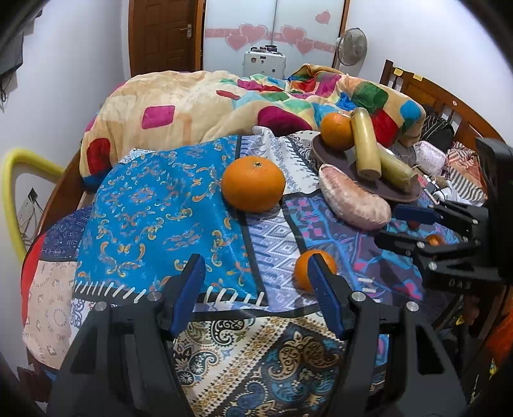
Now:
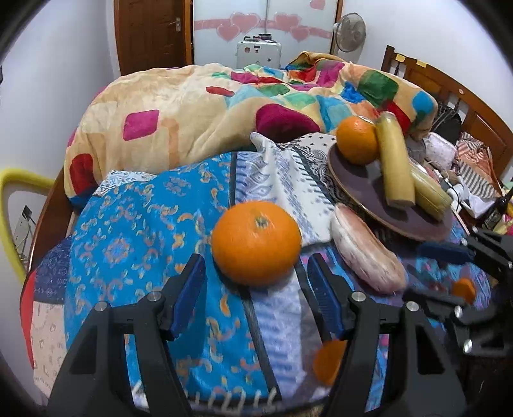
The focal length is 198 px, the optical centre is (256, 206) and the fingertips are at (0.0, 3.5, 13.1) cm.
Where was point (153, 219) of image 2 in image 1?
[176, 171]
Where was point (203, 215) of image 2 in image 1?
[215, 168]
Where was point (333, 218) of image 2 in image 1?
[313, 179]
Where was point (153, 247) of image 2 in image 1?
[174, 190]
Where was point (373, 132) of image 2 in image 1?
[349, 123]
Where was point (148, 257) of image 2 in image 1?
[169, 197]
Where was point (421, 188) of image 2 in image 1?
[388, 164]
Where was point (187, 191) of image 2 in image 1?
[204, 155]
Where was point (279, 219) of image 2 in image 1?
[270, 165]
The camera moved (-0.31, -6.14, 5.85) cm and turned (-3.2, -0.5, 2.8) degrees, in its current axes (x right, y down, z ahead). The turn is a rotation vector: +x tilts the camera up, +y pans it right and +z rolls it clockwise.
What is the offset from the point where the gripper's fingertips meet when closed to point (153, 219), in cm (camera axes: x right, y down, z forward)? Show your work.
In image 1: (176, 171)
Lens distortion: too large to triangulate
Depth by eye ~ 16.1 cm
Right of the camera ~ -9.4 cm
Down from the camera ~ 1.1 cm
Offset = (right, down, depth) - fingertips = (-9.4, 1.1, 16.1) - (0.0, 3.5, 13.1) = (-9.4, -2.4, 3.0) cm
If I closed now, would that point be between the fingertips? no
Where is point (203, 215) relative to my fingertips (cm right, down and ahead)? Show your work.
In image 1: (215, 168)
Lens distortion: small
With the camera's turn undone = (215, 168) rotated by (3.2, 0.5, -2.8) degrees = (214, 159)
Disparity in y = 159 - 215 = -56 px
Pixels from centre = 159 - 206 = -47 px
Depth = (focal length * move down - pixels from centre * move ahead) / disparity = (198 * (-6.14) - (-47) * 5.85) / (-56) = (-1215.72 - (-274.95)) / (-56) = -940.77 / (-56) = 16.8 cm
Right of the camera ~ -4.7 cm
Down from the camera ~ 0.7 cm
Offset = (right, down, depth) - fingertips = (-4.7, 0.7, 16.8) - (0.0, 3.5, 13.1) = (-4.7, -2.8, 3.7) cm
If I closed now, would that point be between the fingertips? no
